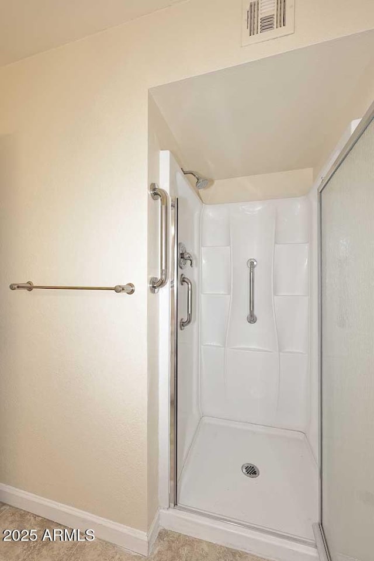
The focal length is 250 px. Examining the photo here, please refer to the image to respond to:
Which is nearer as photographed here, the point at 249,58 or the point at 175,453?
the point at 249,58

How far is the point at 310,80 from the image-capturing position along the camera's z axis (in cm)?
108

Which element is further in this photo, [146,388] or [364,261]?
[146,388]

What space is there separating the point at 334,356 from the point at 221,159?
1457 mm

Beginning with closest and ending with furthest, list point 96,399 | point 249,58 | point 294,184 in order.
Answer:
point 249,58
point 96,399
point 294,184

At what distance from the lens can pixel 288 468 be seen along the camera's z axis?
161 cm

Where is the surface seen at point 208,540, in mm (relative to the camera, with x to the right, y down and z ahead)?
(104, 1261, 1201)

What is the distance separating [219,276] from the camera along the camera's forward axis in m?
2.20

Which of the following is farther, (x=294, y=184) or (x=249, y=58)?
(x=294, y=184)

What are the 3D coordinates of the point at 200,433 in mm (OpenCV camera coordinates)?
(111, 1233, 1997)

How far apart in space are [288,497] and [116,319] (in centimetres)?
139

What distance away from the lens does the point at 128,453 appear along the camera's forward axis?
117 centimetres

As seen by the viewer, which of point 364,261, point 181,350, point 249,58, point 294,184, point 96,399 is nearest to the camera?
point 364,261

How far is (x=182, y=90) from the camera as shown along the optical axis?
1136mm

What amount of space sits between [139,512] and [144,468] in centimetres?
21

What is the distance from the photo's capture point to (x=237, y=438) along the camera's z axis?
1.93 m

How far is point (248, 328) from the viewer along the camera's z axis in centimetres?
213

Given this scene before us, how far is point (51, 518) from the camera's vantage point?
1.30 m

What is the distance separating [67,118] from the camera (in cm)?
125

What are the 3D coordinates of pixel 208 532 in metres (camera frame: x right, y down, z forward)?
(0.10, 1.23, 1.20)

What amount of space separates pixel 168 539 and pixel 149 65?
2.24 m

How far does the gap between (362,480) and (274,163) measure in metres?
1.87

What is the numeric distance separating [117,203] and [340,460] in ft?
4.75
